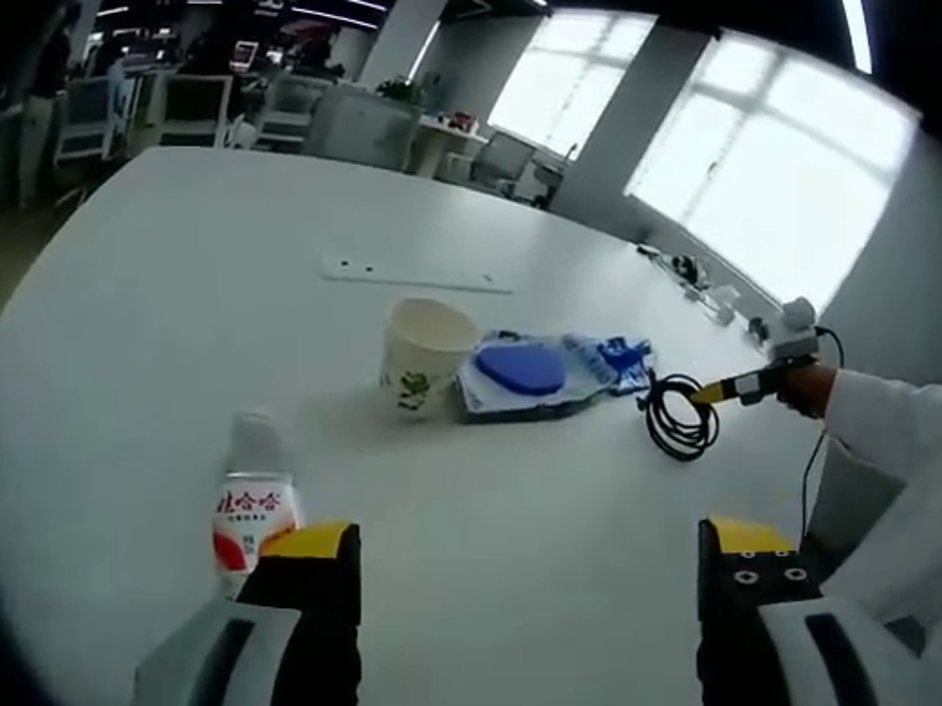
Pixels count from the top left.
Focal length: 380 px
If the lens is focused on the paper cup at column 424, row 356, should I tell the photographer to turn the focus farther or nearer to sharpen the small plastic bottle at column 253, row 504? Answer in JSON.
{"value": "nearer"}
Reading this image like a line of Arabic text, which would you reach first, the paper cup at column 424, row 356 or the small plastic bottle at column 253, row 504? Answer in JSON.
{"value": "the paper cup"}
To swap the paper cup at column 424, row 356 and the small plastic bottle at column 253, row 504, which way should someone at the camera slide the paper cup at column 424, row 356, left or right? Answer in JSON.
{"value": "left"}
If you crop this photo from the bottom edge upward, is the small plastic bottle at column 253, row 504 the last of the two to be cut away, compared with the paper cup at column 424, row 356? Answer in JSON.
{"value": "no"}
